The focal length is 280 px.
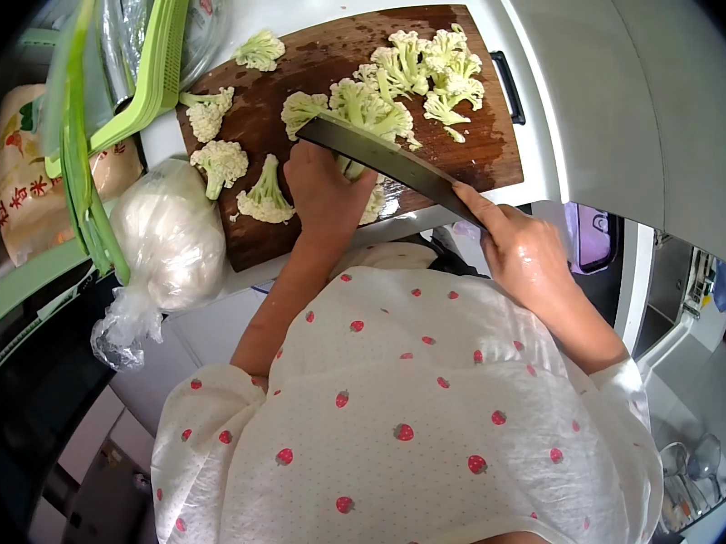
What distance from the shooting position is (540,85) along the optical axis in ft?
0.920

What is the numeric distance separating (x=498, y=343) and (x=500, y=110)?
33.1cm

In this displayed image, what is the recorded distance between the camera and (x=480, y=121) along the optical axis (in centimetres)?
32.0

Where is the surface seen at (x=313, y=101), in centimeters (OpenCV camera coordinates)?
(-6.2, -20.9, 29.2)

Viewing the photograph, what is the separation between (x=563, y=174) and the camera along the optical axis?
328 mm

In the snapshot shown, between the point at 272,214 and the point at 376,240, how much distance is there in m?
0.149

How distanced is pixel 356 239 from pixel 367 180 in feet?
0.423

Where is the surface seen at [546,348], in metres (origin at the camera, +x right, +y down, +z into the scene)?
(0.146, 0.059, 0.181)

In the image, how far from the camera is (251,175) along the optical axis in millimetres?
330

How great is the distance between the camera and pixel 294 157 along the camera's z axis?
26.4 centimetres

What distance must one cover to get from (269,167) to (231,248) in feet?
0.430

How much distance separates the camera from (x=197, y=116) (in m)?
0.257

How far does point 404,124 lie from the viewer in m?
0.290

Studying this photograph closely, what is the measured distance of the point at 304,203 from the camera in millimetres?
270

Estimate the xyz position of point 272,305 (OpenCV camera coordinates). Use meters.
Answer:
(-0.098, 0.035, 0.290)

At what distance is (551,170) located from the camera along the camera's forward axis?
0.341 meters

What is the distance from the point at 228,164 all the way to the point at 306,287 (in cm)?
17.5
